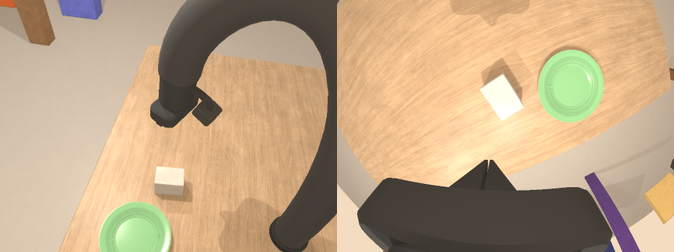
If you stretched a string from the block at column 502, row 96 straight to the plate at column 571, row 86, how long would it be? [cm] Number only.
17.1
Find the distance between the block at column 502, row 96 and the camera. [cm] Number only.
28.0
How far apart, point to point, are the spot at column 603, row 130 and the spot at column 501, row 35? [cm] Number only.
37.1
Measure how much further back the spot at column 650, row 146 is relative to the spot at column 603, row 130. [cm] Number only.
89.5
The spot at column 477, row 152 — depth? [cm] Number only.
39.6
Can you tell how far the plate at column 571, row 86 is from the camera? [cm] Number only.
32.1
